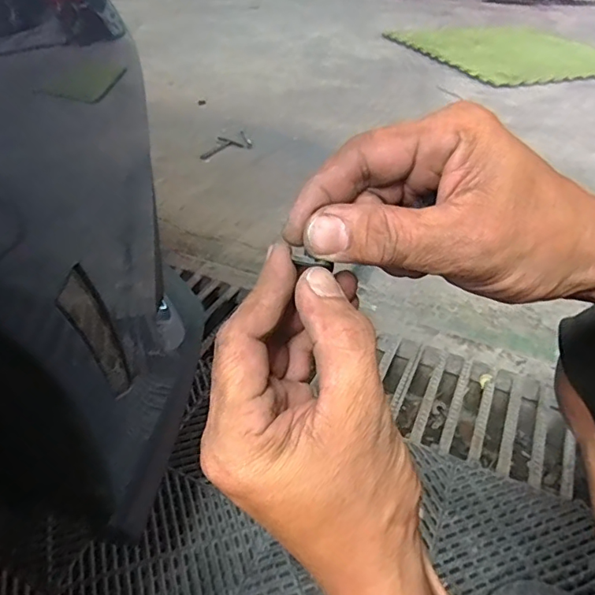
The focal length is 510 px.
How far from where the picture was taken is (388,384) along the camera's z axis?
3.367ft

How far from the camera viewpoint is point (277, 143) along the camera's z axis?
163.2cm

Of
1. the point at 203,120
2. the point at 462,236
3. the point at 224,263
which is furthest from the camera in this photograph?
the point at 203,120

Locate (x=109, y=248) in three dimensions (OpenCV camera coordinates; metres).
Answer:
(-0.206, -0.053, 0.559)

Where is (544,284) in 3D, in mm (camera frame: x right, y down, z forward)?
(103, -5, 214)

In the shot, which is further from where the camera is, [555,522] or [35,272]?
[555,522]

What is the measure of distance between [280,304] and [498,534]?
629 mm

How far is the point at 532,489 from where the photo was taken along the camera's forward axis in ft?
2.418

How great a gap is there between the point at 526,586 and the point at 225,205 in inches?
39.83

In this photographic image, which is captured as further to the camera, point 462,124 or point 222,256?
point 222,256

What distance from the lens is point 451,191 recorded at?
21.1 centimetres

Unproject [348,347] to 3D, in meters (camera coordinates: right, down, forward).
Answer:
(0.019, 0.019, 0.194)

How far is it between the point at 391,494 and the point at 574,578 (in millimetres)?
606

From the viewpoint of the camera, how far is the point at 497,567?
65.2cm

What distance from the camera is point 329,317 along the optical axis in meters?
0.198

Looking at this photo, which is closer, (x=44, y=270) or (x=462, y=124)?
(x=462, y=124)

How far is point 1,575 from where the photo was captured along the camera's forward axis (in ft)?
2.006

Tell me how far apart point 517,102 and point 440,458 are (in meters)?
1.705

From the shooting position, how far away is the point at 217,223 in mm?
1248

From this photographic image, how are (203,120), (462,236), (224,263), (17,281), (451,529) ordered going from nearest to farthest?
(462,236), (17,281), (451,529), (224,263), (203,120)

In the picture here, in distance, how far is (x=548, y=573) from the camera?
2.122 feet

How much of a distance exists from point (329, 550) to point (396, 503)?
0.100 ft

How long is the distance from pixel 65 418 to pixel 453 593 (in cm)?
50.2
